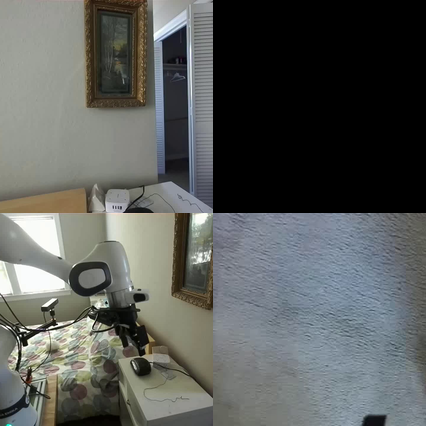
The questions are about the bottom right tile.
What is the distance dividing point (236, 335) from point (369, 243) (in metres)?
0.483

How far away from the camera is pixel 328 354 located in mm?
1379

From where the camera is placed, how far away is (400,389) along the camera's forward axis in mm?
1329

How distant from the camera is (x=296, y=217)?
125.2cm

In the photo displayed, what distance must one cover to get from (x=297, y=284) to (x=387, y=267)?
24.8 centimetres

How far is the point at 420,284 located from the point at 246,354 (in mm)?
558

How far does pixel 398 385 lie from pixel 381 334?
0.153 metres

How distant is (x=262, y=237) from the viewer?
130.8 centimetres

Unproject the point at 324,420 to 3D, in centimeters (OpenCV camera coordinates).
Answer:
(1.6, 30.0, 147.7)

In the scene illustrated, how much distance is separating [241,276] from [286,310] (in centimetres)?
14.1

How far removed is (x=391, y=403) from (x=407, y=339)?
20.7 centimetres

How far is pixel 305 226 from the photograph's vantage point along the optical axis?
49.33 inches

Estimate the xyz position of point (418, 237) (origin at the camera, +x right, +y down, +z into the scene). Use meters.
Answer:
(0.230, -0.193, 1.155)

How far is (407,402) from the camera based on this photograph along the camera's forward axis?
133.7cm

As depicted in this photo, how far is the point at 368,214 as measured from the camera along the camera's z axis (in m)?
1.180

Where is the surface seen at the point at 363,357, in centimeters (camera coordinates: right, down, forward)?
(11.7, 10.1, 133.6)

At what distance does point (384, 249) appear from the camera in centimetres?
119.9

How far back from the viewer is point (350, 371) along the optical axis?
137.2 centimetres
